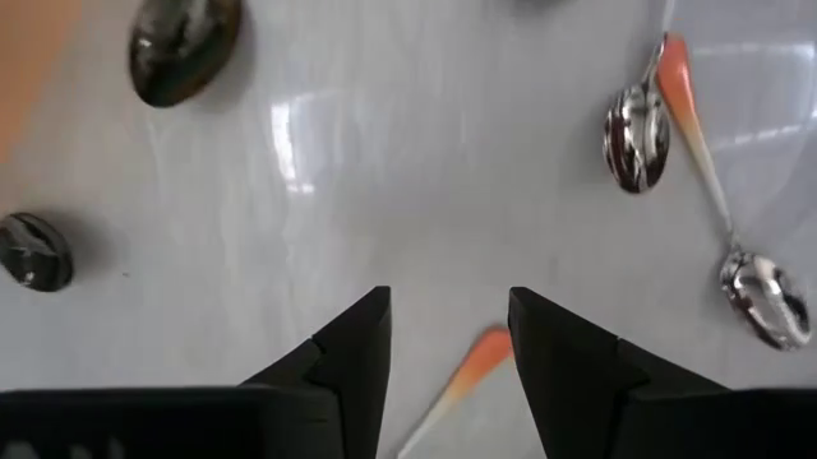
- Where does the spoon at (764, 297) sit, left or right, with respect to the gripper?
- My answer: right.
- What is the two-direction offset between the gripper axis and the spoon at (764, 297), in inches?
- You'd move 6.9 in right and 2.0 in down.
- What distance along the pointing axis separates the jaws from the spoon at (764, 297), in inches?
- Approx. 3.8 in.
